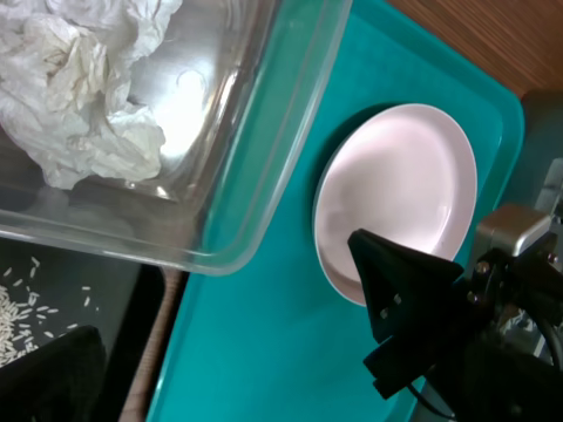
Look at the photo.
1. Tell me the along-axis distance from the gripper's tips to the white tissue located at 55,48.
118mm
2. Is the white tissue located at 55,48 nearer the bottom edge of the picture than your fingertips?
no
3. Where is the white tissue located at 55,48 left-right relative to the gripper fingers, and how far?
106mm left
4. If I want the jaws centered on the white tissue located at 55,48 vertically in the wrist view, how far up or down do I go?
63mm up
